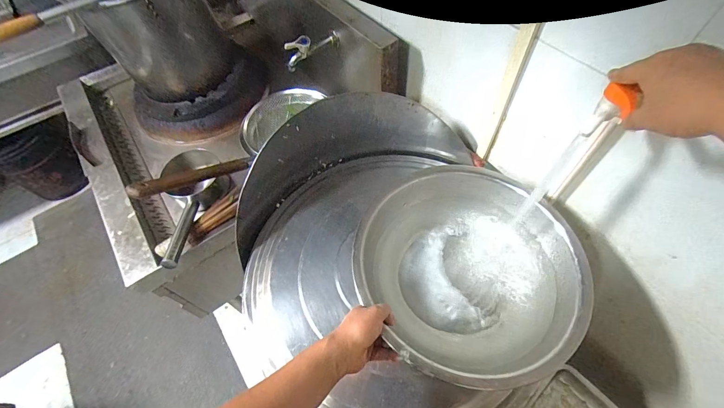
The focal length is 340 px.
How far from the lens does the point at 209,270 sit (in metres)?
0.93

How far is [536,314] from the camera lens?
1.932 ft

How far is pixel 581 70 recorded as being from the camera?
0.53 metres

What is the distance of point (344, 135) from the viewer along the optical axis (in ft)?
2.64

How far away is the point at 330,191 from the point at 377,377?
419mm

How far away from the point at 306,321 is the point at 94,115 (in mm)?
1060

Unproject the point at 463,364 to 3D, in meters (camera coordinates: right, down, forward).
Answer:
(0.169, 0.266, 0.556)

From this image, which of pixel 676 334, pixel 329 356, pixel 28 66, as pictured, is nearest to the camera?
pixel 329 356

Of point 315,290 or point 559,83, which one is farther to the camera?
point 315,290

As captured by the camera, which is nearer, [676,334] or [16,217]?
[676,334]

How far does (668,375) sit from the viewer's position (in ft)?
2.42

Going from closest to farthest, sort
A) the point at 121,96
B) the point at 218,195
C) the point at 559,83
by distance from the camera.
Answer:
the point at 559,83 < the point at 218,195 < the point at 121,96

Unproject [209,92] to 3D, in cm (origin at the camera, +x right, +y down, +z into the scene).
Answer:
(-48.6, -35.5, 106.5)

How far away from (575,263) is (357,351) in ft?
1.31

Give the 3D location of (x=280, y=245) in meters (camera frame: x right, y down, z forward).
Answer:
(-0.179, 0.091, 0.735)

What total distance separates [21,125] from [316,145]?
5.361ft

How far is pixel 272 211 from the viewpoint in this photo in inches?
32.14

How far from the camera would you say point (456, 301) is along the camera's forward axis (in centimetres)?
62.4

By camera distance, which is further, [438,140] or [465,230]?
[438,140]

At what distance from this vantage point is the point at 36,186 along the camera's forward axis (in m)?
1.82

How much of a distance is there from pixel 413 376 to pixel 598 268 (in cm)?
46.4

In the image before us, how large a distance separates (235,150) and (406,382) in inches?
32.86

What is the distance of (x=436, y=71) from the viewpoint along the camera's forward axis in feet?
2.67
